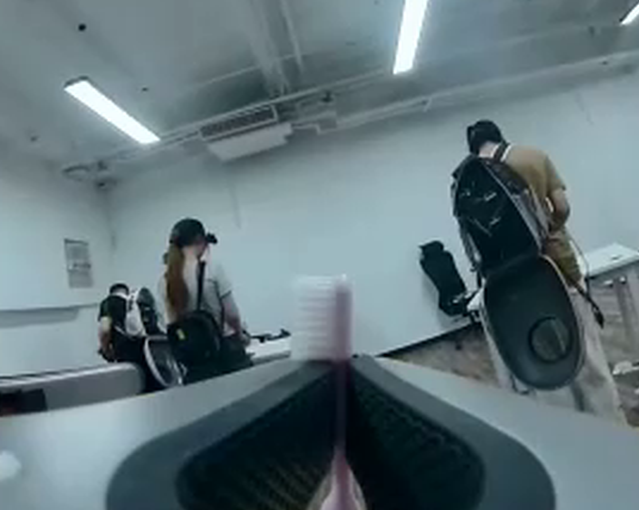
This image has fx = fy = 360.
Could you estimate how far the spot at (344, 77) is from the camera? 382 cm.
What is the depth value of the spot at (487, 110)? 398 cm.
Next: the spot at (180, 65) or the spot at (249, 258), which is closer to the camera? The spot at (180, 65).
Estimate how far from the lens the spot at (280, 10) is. 273 cm.
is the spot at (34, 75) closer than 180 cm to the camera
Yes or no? No.
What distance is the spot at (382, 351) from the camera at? 409 cm.
